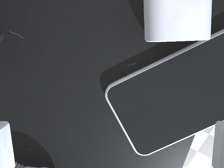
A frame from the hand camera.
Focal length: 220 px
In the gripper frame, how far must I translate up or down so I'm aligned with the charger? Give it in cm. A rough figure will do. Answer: 5 centimetres up
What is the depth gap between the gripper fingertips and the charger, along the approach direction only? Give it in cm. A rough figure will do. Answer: roughly 4 centimetres
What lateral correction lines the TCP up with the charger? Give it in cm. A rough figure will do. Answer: 3 centimetres to the right
